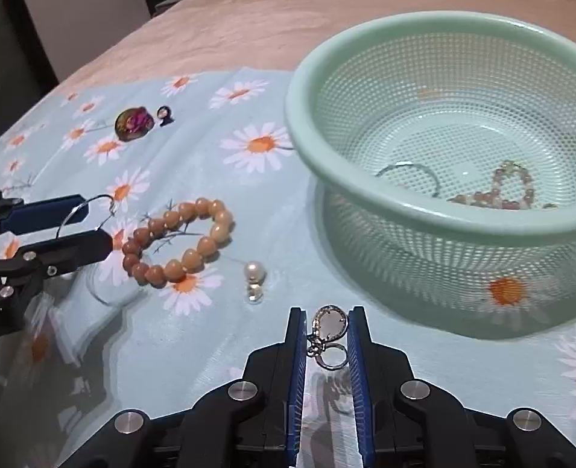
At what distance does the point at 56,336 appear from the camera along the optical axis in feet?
0.693

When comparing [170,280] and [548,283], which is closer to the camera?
[548,283]

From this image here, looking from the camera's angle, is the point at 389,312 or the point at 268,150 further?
the point at 268,150

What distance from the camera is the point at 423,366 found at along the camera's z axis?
0.150 m

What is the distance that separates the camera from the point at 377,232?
0.214 metres

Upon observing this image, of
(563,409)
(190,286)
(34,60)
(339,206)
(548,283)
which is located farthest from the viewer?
(34,60)

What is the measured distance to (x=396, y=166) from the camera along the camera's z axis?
0.244 metres

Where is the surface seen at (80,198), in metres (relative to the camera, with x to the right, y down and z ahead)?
(-0.131, -0.021, 0.207)

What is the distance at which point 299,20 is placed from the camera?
51.7cm

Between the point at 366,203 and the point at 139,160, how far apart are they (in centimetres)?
25.9

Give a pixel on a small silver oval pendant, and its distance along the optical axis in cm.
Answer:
[330, 322], 13.3 cm

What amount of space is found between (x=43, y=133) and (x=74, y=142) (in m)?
0.144

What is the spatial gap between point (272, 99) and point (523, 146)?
0.733 ft

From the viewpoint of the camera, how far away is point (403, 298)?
0.587ft

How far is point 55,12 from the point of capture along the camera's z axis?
1.403m

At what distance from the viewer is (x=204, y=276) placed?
216 millimetres

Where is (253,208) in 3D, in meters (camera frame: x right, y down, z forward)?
(-0.023, -0.017, 0.247)

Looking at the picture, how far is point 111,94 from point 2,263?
0.450m
